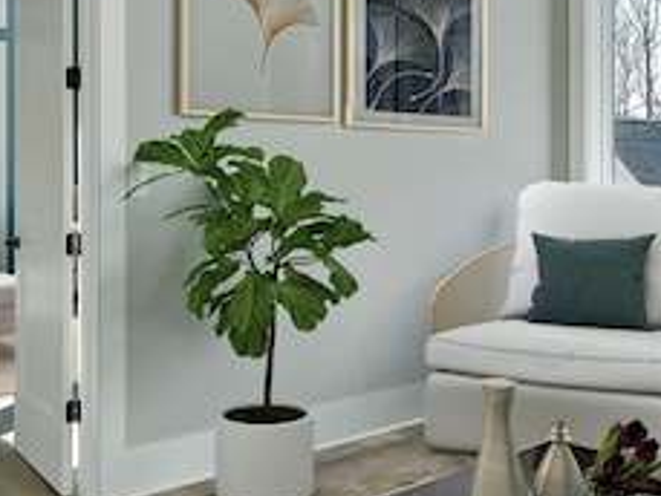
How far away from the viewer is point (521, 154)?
5002 millimetres

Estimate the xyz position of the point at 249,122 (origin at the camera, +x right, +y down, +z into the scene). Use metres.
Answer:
(-0.32, -0.50, 3.82)

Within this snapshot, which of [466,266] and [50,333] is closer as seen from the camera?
[50,333]

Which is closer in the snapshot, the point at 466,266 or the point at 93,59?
the point at 93,59

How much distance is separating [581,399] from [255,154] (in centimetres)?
153

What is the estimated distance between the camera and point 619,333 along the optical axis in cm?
390

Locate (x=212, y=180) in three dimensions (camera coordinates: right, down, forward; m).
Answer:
(-0.42, -0.25, 3.48)

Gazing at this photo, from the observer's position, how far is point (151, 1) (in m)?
3.49

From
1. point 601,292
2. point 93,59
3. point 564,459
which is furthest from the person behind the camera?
point 601,292

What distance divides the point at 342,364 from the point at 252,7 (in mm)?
1560

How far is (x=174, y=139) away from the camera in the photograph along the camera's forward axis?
3499 millimetres

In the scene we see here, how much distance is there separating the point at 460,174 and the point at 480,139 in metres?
0.23

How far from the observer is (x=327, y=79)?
4090mm

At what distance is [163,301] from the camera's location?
3.62 meters

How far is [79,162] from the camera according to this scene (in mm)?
3461

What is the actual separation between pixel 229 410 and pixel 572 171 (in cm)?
243

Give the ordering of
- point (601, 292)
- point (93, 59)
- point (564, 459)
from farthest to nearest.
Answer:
point (601, 292) > point (93, 59) > point (564, 459)

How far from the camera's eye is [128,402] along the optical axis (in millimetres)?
3531

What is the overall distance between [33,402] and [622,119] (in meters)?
3.16

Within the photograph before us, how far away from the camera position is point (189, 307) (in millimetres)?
3445

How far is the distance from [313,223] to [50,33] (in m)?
1.20

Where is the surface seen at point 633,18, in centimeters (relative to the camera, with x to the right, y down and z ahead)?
(155, -118, 493)
